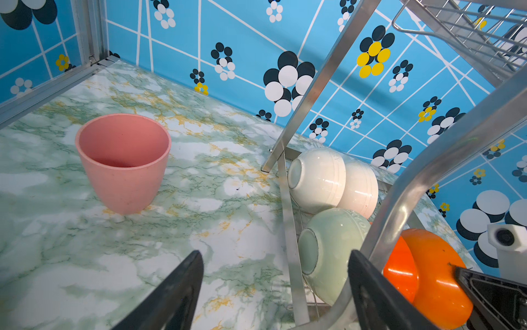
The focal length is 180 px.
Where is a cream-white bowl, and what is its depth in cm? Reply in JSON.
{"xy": [317, 170], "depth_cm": 30.0}
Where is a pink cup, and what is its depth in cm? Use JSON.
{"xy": [123, 143], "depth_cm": 23.3}
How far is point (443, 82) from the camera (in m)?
0.585
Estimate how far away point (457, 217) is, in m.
0.733
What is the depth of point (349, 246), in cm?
21.5
